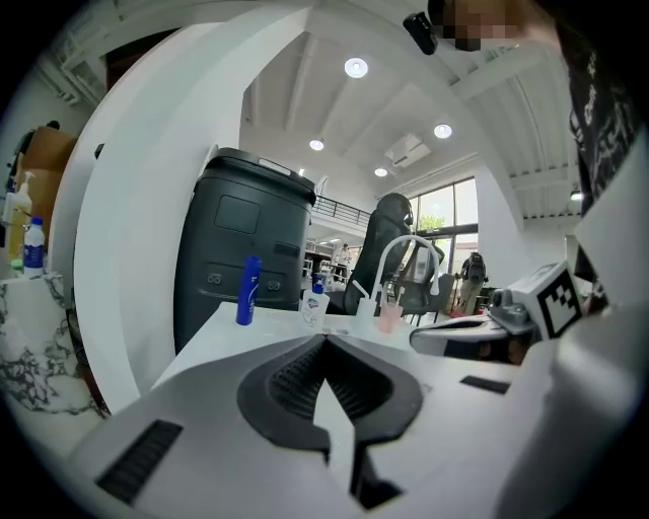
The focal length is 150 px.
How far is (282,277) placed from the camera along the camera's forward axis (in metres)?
0.643

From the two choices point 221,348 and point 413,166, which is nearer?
point 221,348

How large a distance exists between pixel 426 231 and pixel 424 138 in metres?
3.273

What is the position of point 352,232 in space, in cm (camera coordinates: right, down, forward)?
(122.5, -118.9, 665.2)

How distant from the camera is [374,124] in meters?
3.827

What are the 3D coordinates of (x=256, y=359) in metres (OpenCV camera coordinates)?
(-0.036, 0.052, 0.068)

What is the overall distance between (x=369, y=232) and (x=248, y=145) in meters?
5.840

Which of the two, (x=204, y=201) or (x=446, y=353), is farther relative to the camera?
(x=204, y=201)

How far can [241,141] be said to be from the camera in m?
4.049

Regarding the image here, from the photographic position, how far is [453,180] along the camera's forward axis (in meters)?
4.007

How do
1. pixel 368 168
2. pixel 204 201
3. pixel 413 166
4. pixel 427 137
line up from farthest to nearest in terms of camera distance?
pixel 368 168 → pixel 413 166 → pixel 427 137 → pixel 204 201

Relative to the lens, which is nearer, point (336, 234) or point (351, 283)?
point (351, 283)

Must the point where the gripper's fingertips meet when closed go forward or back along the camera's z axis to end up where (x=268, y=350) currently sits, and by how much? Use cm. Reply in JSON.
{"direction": "back", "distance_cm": 2.9}

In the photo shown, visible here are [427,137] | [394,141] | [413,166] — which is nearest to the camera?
[427,137]

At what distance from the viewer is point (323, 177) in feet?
18.628

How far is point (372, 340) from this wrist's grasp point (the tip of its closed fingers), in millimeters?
382

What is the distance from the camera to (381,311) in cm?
52.5

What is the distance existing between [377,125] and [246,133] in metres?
4.323

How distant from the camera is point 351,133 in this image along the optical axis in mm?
4370

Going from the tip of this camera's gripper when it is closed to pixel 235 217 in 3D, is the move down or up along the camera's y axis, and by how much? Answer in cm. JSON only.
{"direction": "up", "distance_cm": 21.0}

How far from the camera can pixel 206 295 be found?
470 millimetres

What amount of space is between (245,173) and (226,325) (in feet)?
1.763

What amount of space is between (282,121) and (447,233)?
6.698 metres

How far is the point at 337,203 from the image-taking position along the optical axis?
6.255 m

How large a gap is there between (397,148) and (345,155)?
6.454ft

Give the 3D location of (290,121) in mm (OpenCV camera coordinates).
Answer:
(-1131, -4592, 3986)

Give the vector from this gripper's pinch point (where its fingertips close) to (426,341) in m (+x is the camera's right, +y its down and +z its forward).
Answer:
(0.100, 0.033, 0.024)
